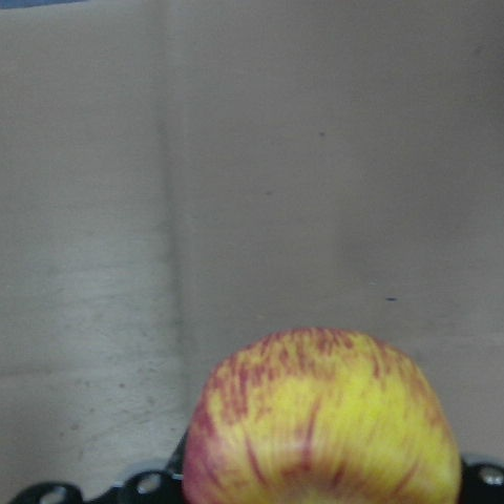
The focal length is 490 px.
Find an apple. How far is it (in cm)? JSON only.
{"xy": [315, 415], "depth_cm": 10.4}
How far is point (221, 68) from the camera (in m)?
0.298
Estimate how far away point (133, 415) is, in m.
0.313
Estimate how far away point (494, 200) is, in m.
0.302
